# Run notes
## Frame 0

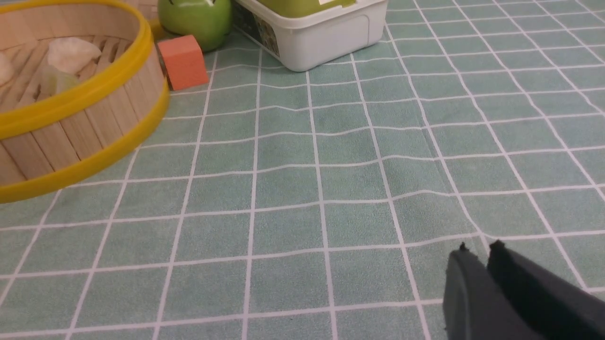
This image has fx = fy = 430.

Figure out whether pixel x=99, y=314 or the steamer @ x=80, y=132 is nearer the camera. pixel x=99, y=314
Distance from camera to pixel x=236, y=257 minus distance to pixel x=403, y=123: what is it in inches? -3.5
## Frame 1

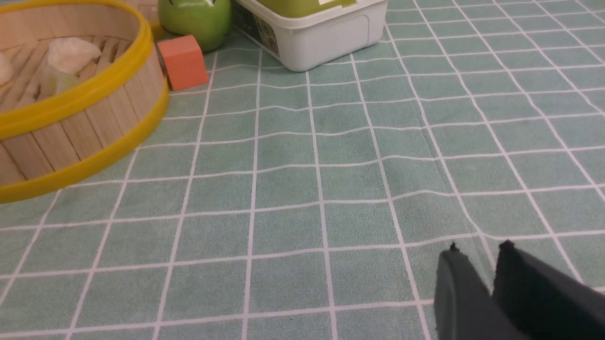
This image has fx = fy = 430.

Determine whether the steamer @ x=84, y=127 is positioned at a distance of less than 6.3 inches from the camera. no
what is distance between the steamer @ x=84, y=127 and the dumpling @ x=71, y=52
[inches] 4.5
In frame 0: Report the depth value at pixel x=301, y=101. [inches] 15.3
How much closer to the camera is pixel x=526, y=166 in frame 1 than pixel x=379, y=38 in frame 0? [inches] 5.5
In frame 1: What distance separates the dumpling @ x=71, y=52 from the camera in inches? 15.0
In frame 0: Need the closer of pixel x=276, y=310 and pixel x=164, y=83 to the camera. pixel x=276, y=310
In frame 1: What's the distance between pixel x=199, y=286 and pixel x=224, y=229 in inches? 1.7
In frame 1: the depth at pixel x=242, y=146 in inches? 13.6
